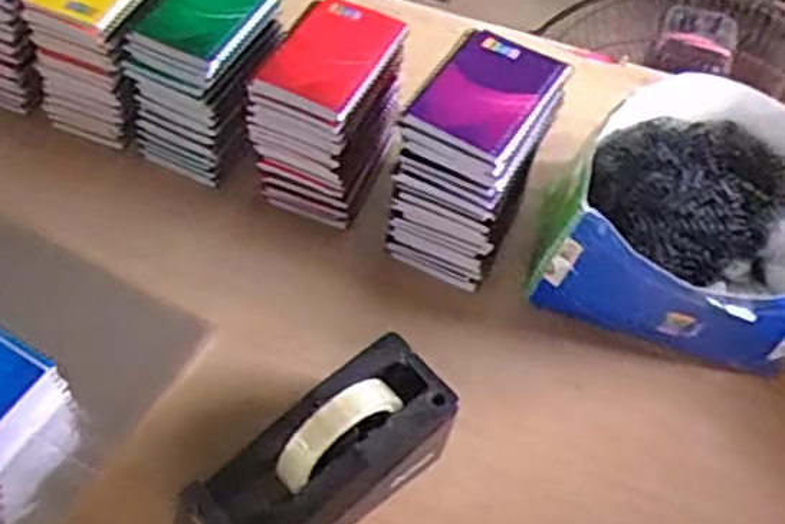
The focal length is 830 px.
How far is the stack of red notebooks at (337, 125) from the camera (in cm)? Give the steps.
Endpoints: (356, 4), (285, 210)
Actual span ≈ 20.0 cm
Apparent span = sqrt((356 - 285)^2 + (210 - 4)^2) = 218 px
Distance from the camera = focal length * actual span / apparent span = 830 * 20.0 / 218 = 76.1 cm
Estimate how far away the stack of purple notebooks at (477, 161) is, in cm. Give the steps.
Endpoints: (507, 39), (415, 269)
Actual span ≈ 21.7 cm
Apparent span = sqrt((507 - 415)^2 + (269 - 39)^2) = 248 px
Distance from the camera = focal length * actual span / apparent span = 830 * 21.7 / 248 = 72.6 cm
